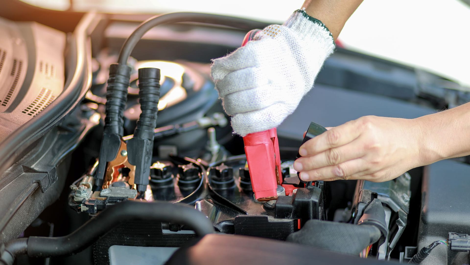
<question>Pick the larger object: the red alligator clamp located at [263, 156] or the black alligator clamp located at [145, 127].</question>
<answer>The red alligator clamp.</answer>
<question>Compared to 0.2 m, is the white knit glove wider?</question>
<answer>No</answer>
<question>Along the viewing direction, how far away is the white knit glove?</question>
<answer>The camera is 0.641 m from the white knit glove.</answer>
